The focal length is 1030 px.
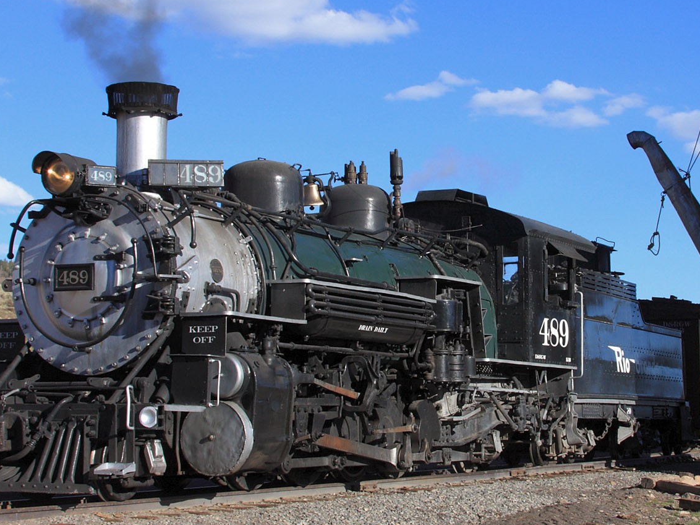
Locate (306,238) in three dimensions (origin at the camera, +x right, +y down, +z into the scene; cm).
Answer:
(-49, -27, 1183)

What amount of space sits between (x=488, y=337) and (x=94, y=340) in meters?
5.81

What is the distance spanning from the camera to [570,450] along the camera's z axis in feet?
51.7

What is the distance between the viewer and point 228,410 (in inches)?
366

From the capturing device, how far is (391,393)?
1214 cm

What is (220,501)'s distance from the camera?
33.0 ft

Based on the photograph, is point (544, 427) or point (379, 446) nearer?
point (379, 446)

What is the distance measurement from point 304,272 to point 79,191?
244cm

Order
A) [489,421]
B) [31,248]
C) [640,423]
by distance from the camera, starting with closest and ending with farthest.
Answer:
[31,248]
[489,421]
[640,423]

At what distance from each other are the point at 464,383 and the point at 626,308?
6.38 metres

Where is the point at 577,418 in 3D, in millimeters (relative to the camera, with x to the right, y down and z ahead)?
(3567, 2447, 15824)

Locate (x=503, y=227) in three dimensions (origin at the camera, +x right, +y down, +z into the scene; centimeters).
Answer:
(231, -52, 1539)

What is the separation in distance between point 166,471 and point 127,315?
5.01 ft

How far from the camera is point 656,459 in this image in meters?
17.6

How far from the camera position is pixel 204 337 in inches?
377

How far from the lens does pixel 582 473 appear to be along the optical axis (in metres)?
14.3

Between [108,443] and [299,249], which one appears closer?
[108,443]

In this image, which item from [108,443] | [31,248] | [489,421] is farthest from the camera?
[489,421]

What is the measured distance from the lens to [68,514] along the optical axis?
894 cm

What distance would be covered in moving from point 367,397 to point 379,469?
1.71 metres

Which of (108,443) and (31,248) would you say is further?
(31,248)

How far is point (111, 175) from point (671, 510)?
6739 millimetres

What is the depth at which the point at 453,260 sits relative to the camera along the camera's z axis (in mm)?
14590
